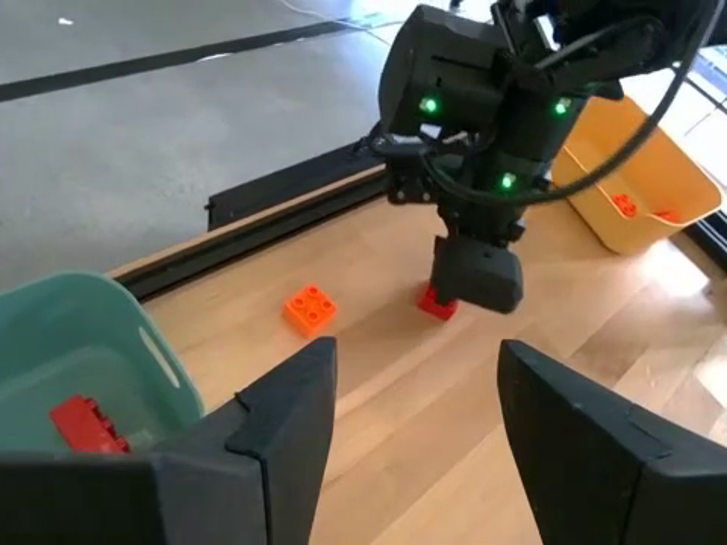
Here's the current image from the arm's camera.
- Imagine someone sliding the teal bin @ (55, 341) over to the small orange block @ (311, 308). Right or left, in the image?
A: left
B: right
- B
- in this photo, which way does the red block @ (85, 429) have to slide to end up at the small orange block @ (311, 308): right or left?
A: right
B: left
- A
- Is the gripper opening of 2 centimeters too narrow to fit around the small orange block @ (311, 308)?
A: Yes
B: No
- A
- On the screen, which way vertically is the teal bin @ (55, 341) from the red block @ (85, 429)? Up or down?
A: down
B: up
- B
